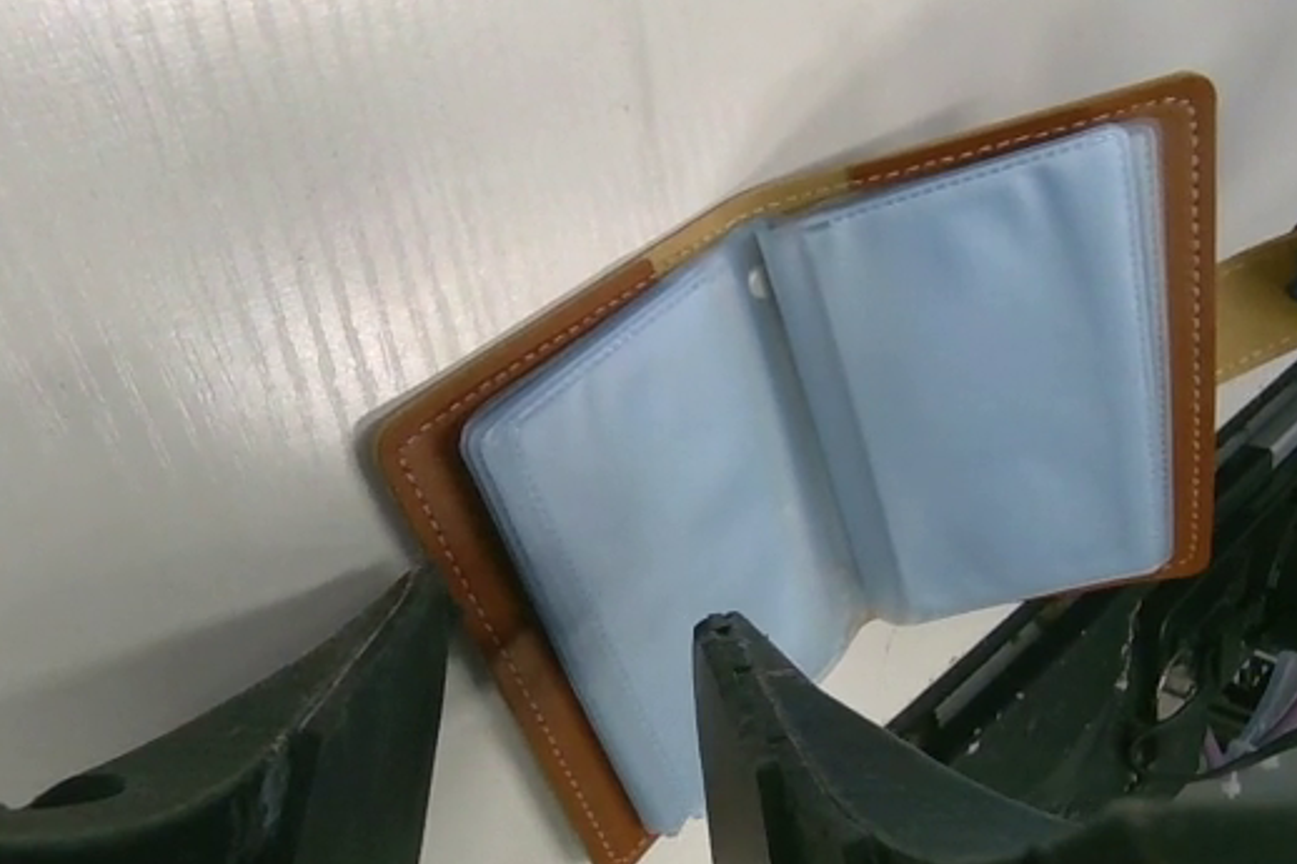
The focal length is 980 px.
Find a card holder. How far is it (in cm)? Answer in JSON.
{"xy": [639, 467], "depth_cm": 16.0}
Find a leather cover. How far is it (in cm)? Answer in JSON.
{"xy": [421, 462], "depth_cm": 14.1}
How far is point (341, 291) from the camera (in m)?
0.132
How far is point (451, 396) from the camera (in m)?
0.143
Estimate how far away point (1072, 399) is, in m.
0.173
